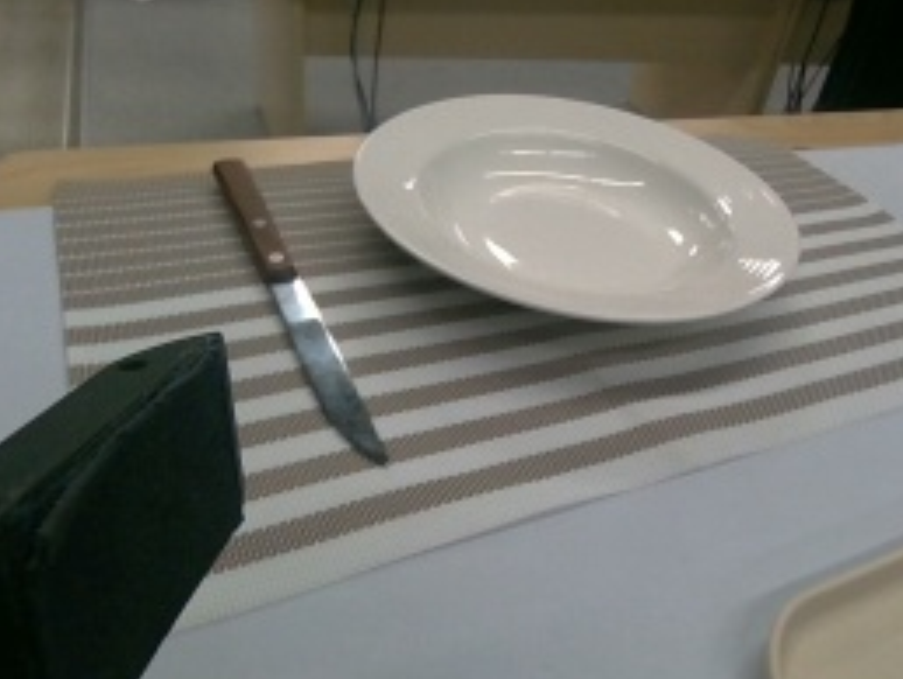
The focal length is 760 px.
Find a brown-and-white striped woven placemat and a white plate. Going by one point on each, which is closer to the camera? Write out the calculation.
Brown-and-white striped woven placemat: pixel (544, 411), depth ≈ 29.1 cm
White plate: pixel (575, 208), depth ≈ 40.6 cm
Comparison: 29.1 < 40.6
Closer to the camera: brown-and-white striped woven placemat
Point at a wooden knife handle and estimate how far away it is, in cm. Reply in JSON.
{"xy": [236, 180], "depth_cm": 36.3}
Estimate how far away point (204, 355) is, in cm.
8.2
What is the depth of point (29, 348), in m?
0.274
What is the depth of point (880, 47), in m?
1.420
